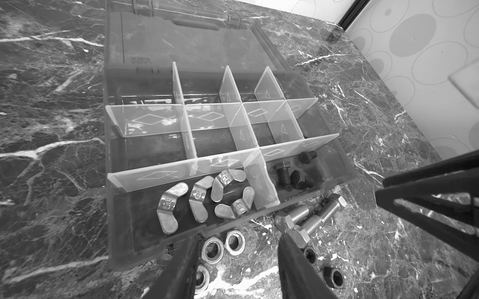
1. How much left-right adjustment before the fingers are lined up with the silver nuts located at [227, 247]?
0.4 inches left
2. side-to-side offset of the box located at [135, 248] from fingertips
4.0 inches left
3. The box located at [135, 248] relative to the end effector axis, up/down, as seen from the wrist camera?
2.8 inches down
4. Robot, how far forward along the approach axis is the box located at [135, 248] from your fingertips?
1.9 inches
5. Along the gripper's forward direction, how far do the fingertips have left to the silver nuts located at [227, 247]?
2.3 inches
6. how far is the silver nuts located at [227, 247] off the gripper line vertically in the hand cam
3.3 inches down
